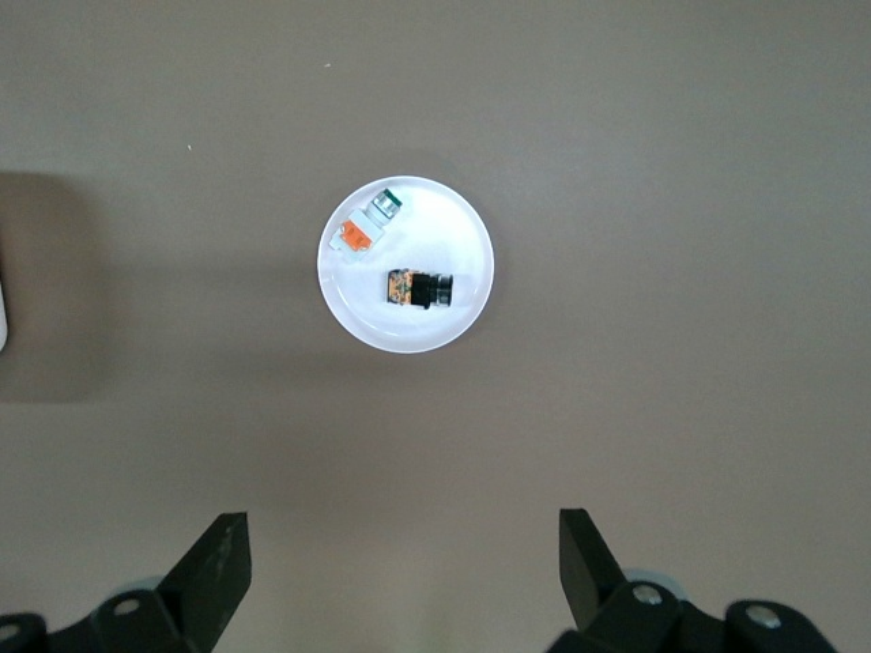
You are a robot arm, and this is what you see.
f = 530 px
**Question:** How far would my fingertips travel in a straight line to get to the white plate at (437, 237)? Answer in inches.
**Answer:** 16.7 inches

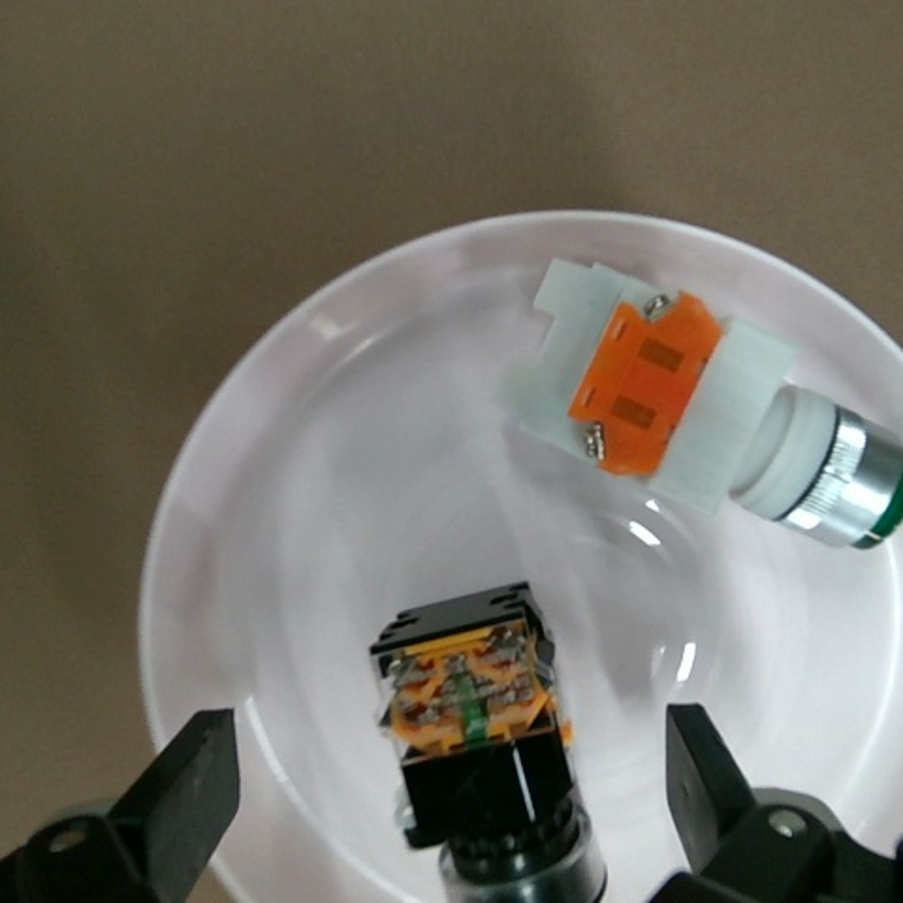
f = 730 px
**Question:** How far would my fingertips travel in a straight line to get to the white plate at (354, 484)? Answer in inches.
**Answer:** 2.3 inches

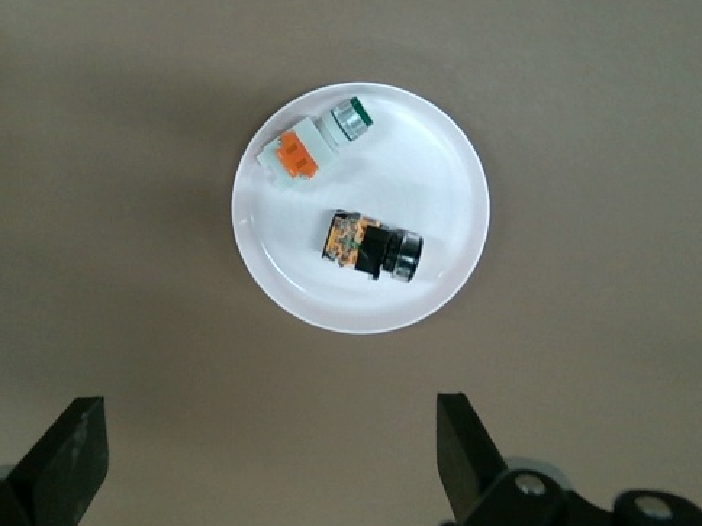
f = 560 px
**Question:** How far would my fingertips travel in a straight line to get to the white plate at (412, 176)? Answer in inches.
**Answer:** 10.6 inches

